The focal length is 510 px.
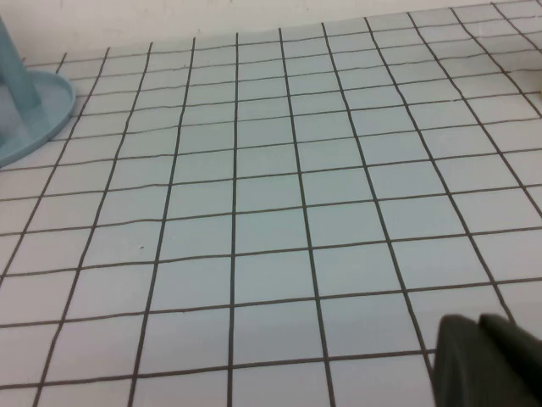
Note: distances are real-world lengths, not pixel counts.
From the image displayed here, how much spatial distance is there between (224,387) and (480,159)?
234 mm

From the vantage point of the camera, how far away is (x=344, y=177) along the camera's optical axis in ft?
1.151

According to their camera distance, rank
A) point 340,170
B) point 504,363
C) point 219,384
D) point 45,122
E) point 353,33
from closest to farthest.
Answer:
point 504,363, point 219,384, point 340,170, point 45,122, point 353,33

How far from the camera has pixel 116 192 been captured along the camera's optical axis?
35.6cm

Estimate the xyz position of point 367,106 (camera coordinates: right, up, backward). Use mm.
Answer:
(83, 84, -416)

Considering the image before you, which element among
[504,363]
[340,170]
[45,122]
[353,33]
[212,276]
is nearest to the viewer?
[504,363]

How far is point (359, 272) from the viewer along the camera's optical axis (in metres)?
0.287

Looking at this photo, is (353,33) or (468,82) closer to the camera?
(468,82)

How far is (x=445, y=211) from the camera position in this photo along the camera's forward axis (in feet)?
1.049

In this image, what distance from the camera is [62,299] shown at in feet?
0.945

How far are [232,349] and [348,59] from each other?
32.1 cm

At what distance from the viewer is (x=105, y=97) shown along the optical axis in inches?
18.00

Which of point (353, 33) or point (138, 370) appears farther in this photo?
point (353, 33)

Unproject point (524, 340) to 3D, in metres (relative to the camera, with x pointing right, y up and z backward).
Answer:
(0.050, -0.025, -0.099)

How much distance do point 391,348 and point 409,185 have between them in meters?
0.127

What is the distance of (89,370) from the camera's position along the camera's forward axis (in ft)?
0.831

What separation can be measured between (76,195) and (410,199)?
0.226 meters

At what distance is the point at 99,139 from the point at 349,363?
0.881 feet

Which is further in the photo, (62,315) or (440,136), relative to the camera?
(440,136)

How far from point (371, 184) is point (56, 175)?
0.741 ft

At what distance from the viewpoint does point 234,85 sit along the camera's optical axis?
45.8 cm

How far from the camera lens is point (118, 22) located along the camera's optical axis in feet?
1.696

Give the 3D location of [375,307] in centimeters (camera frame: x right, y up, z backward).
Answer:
(5.8, -5.1, -26.9)
